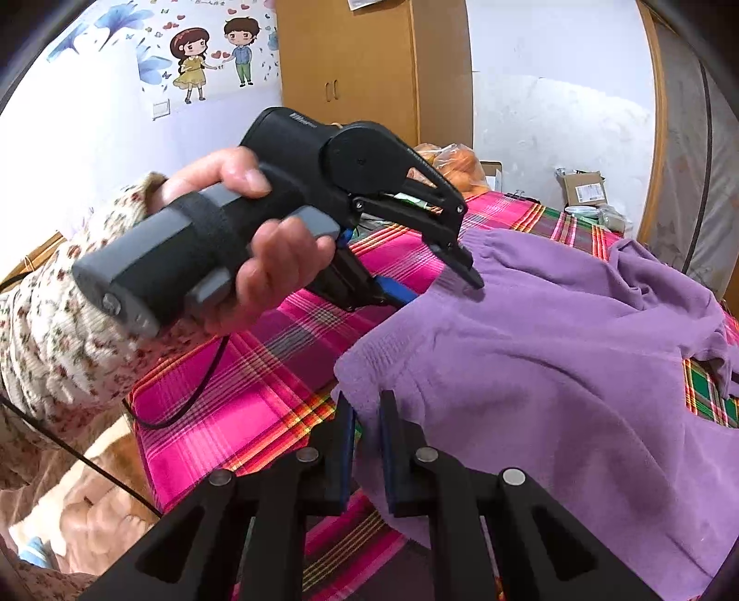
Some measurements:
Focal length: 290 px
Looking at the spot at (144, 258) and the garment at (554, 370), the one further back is the garment at (554, 370).
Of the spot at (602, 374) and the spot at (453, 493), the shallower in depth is the spot at (453, 493).
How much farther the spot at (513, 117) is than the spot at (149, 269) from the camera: 0.881 m.
